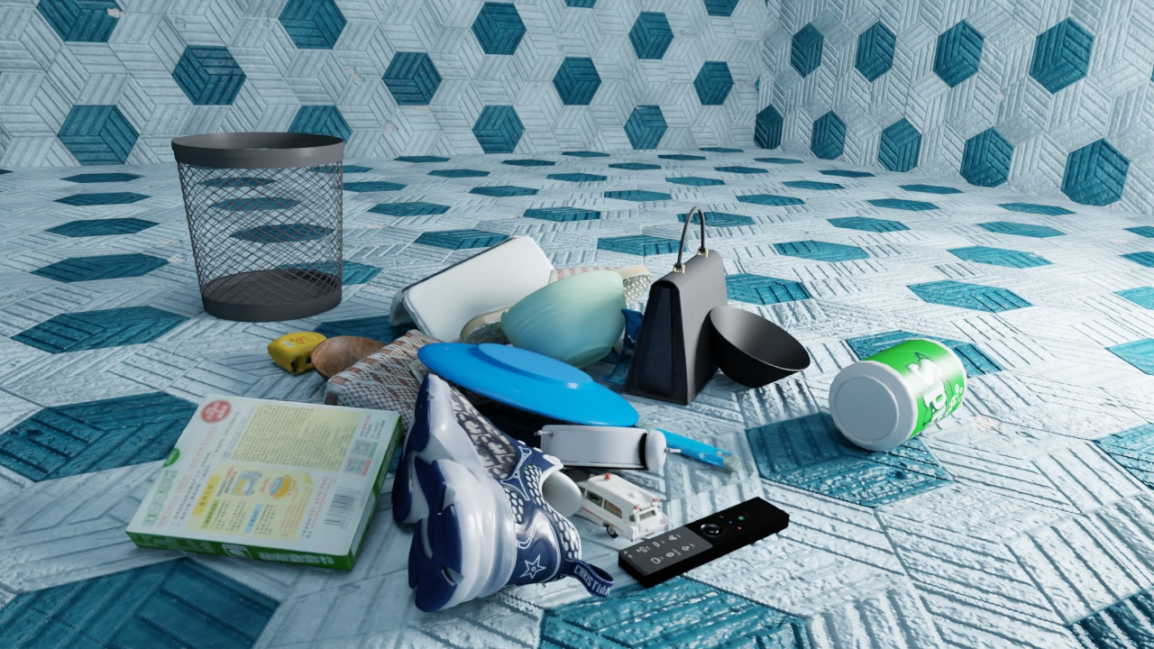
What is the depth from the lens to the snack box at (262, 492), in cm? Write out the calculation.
Opposite edges: (126, 532), (399, 417)
Physical span across the view ≈ 22.7 cm
Span in pixels = √((399 - 126)² + (532 - 417)²) = 296 px
Focal length ≈ 830 px
Depth = focal length × physical span / span in pixels = 830 × 22.7 / 296 = 63.7 cm
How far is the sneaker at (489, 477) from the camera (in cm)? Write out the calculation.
Opposite edges: (436, 374), (436, 611)
Physical span across the view ≈ 18.3 cm
Span in pixels = 611 - 374 = 237 px
Depth = focal length × physical span / span in pixels = 830 × 18.3 / 237 = 64.1 cm
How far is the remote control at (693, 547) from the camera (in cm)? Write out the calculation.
Opposite edges: (627, 572), (779, 508)
Physical span across the view ≈ 12.6 cm
Span in pixels = √((779 - 627)² + (572 - 508)²) = 165 px
Depth = focal length × physical span / span in pixels = 830 × 12.6 / 165 = 63.4 cm
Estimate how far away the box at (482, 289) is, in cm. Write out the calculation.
Opposite edges: (391, 323), (543, 251)
Physical span across the view ≈ 22.2 cm
Span in pixels = √((543 - 391)² + (323 - 251)²) = 168 px
Depth = focal length × physical span / span in pixels = 830 × 22.2 / 168 = 109.7 cm
